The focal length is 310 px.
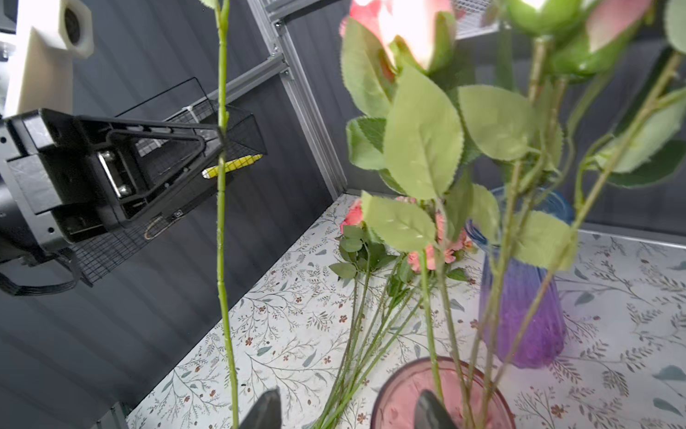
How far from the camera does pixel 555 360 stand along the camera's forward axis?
40.0 cm

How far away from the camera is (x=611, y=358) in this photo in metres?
0.379

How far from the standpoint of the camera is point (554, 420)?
35.4 cm

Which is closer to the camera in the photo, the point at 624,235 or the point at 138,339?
the point at 624,235

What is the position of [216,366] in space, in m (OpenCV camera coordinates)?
(-0.253, 0.286, 0.611)

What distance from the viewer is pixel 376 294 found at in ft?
1.980

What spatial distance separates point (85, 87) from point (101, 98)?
0.94 inches

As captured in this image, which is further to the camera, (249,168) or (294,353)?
(249,168)

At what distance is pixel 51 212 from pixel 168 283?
0.586 meters

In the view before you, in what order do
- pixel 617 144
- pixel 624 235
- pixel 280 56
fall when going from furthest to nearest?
pixel 280 56 → pixel 624 235 → pixel 617 144

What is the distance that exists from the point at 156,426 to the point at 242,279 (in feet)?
1.102

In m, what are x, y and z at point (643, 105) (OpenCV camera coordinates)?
(0.148, -0.050, 0.152)

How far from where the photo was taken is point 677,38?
0.456 ft

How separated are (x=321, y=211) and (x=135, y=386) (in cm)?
61.2

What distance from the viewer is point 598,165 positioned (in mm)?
169

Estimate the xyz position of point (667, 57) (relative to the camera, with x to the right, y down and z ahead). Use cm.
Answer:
(15.8, -7.1, 15.2)

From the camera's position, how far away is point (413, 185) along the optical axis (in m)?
0.190

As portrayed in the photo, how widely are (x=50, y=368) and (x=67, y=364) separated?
0.075 ft

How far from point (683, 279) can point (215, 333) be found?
819mm

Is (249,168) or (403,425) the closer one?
(403,425)

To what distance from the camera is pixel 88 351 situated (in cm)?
59.8

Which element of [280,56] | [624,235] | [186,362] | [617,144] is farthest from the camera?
[280,56]

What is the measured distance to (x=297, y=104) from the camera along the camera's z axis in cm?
84.9
